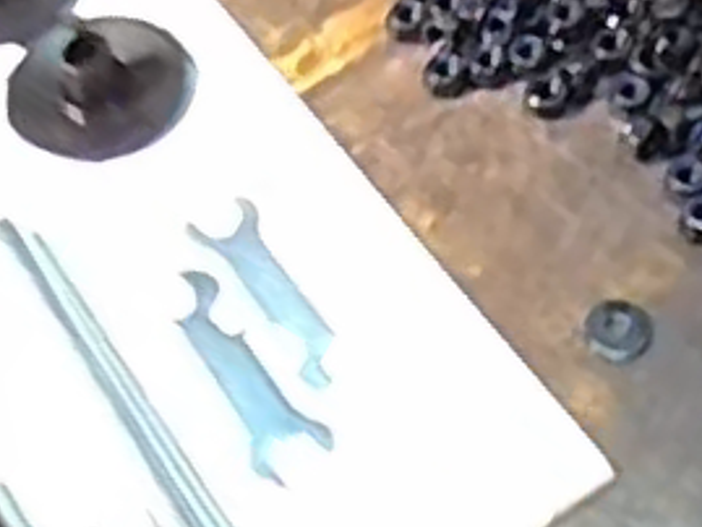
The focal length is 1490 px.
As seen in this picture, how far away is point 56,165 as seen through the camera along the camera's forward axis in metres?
0.550

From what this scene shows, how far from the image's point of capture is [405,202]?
55.0 cm

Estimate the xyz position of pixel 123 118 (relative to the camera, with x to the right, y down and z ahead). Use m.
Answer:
(-0.088, -0.056, 0.574)

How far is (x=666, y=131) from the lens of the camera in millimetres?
546

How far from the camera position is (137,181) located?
549mm

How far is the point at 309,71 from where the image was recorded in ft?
1.908

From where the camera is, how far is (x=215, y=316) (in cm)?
51.8

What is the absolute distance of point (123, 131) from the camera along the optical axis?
0.567m

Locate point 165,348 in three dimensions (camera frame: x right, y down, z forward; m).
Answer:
(-0.062, 0.028, 0.506)

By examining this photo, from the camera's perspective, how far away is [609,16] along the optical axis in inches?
22.64

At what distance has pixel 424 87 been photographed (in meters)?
0.572

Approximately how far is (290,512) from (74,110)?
0.624ft

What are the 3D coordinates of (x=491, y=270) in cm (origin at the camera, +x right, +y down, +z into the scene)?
(5.0, 0.2, 53.0)
